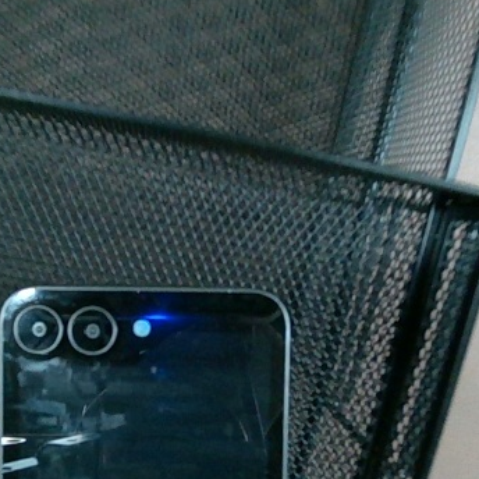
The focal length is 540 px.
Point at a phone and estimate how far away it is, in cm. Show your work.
Position in the image: (144, 397)
Opposite edges: (1, 446), (286, 450)
Apparent size = sqrt((286 - 1)**2 + (450 - 446)**2) = 285 px
Real size ~ 7.5 cm
Distance from the camera = focal length * real size / apparent size = 540 * 7.5 / 285 = 14.2 cm
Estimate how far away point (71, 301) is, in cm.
13.9
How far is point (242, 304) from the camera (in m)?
0.139
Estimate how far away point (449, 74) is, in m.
0.171
